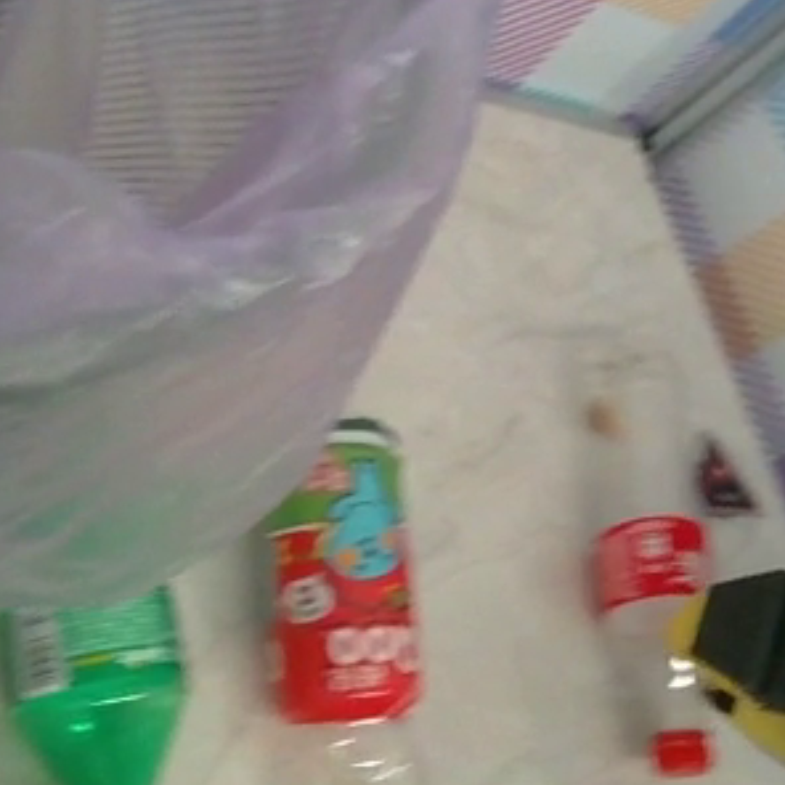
Would denying that the green bottle located at x=94, y=672 is to the right of the cartoon-labelled bottle located at x=346, y=640 be a mistake?
Answer:
no
Which direction, left or right, is a sideways-moving arm going if it passes over the cartoon-labelled bottle located at x=346, y=640 before the green bottle located at x=94, y=672?
Answer:
left
